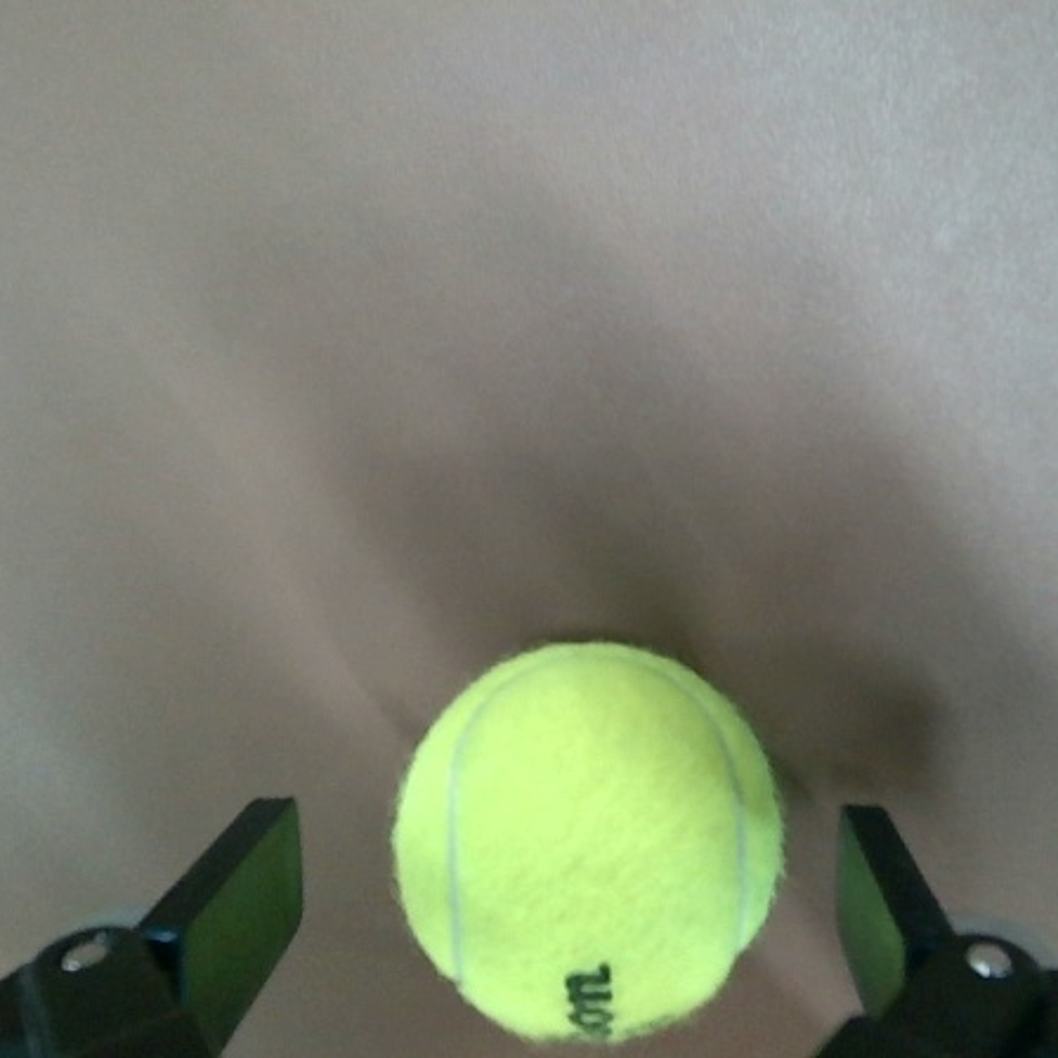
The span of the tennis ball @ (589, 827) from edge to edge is 0.06 metres.
